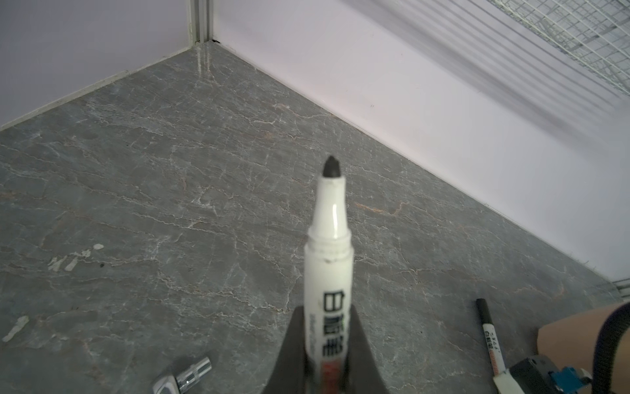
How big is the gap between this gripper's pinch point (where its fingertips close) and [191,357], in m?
0.175

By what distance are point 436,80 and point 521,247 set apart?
0.384 metres

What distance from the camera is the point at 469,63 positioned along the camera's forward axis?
39.6 cm

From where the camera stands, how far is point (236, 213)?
0.934 ft

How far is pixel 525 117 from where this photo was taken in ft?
1.372

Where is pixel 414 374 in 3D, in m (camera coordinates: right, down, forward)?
(0.112, 0.197, 0.259)

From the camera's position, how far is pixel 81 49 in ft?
0.987

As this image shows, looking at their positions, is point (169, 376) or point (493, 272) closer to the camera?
point (169, 376)

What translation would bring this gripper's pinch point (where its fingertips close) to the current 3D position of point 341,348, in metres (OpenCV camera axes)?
(0.007, -0.011, -0.033)

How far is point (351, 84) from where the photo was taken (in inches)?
18.76

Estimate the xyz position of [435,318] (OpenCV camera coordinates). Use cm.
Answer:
(16.3, 16.3, 30.9)

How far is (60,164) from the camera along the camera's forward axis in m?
0.241

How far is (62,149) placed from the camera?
250 millimetres

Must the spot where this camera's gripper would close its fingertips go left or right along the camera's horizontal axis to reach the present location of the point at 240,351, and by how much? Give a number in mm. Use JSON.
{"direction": "left", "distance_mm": 75}

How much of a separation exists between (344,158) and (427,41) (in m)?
0.241

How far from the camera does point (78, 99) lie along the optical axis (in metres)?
0.290

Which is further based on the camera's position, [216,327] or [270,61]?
[270,61]

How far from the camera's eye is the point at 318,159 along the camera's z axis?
0.394 meters

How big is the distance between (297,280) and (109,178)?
242 mm

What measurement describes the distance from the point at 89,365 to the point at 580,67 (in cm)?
70.9

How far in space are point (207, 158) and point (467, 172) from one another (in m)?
0.536

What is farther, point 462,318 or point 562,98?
point 562,98

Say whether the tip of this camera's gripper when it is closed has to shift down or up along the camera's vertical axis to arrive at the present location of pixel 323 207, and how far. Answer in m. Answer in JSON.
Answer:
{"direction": "up", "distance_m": 0.048}

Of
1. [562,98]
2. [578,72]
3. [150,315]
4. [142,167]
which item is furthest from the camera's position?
[562,98]

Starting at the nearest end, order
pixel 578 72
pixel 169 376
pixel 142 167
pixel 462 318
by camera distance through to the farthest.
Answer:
pixel 169 376, pixel 142 167, pixel 462 318, pixel 578 72

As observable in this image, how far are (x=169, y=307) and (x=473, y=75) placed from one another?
55.5cm

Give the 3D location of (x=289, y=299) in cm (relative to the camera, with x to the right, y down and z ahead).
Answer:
(-3.4, 11.3, 25.2)
